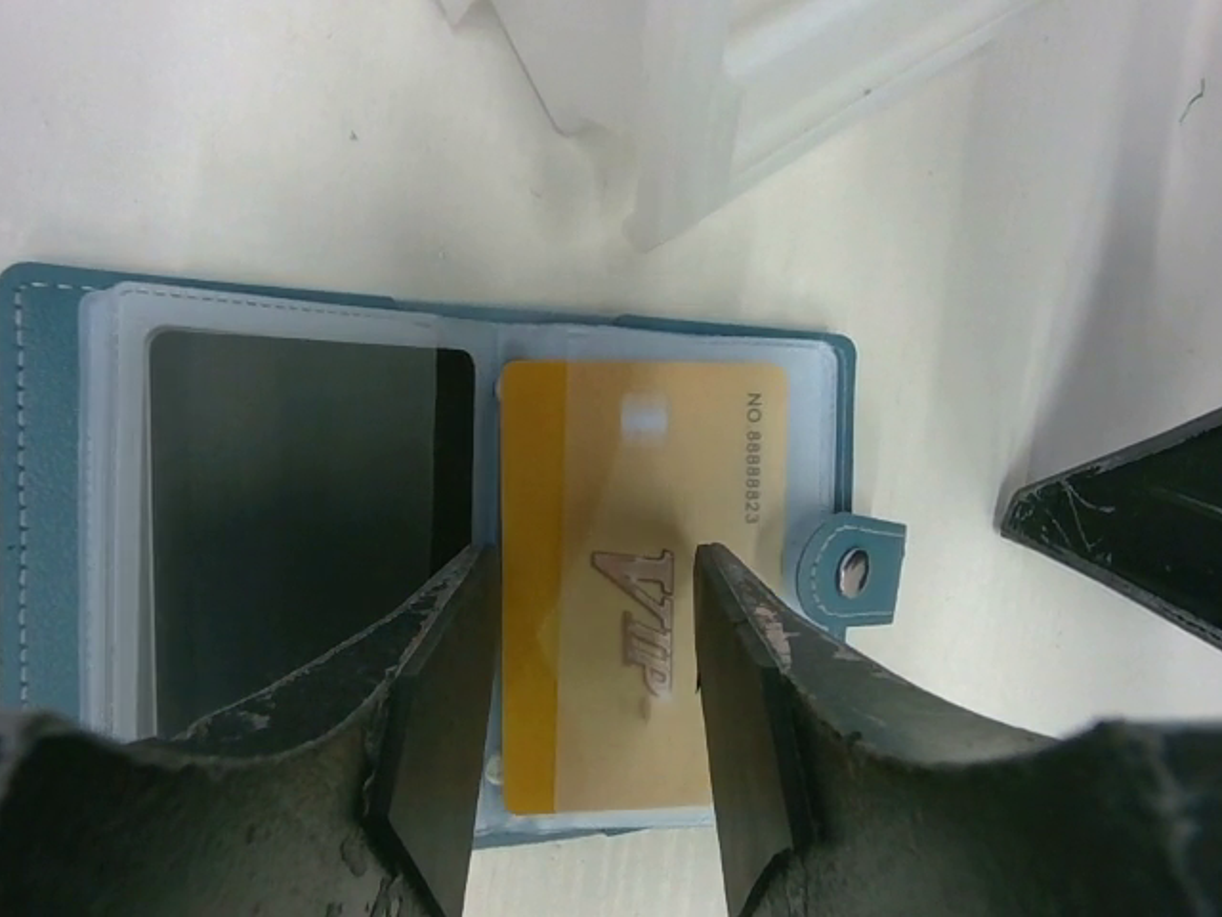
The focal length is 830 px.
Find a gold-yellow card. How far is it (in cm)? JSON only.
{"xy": [644, 444], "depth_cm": 15.6}
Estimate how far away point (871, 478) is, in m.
0.195
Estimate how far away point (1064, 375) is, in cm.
22.1
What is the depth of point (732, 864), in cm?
10.5
